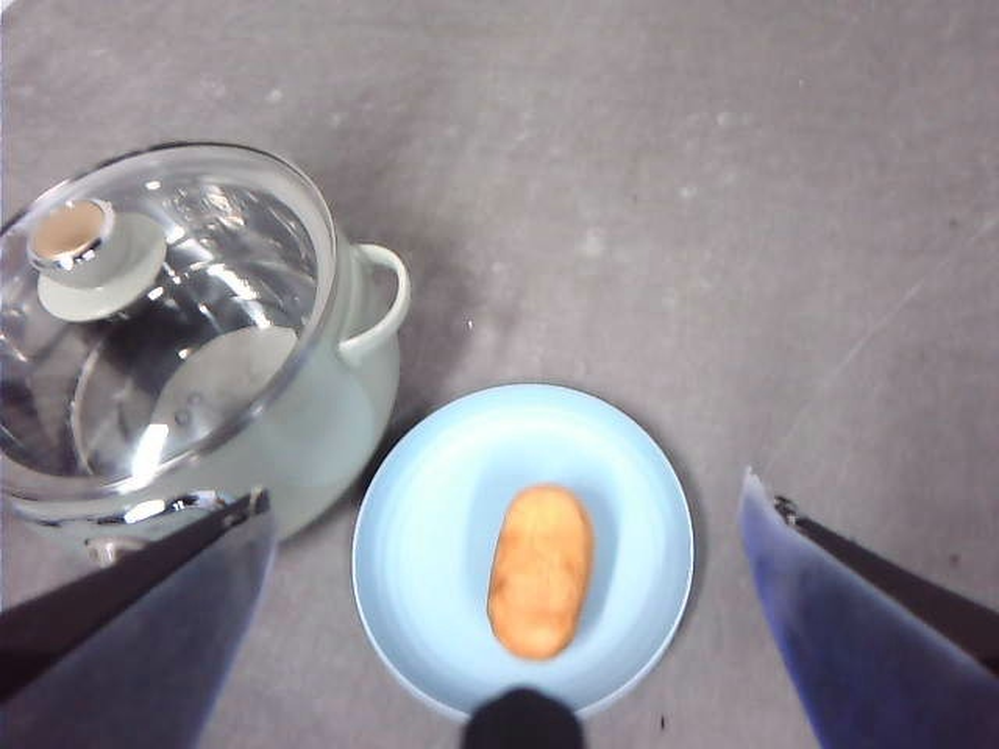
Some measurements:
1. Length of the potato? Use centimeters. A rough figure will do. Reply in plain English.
That's around 9 centimeters.
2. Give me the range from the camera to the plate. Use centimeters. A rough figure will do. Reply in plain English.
44 centimeters, roughly.
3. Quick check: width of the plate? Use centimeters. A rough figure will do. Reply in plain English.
About 20 centimeters across.
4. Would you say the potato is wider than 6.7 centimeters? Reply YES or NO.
NO
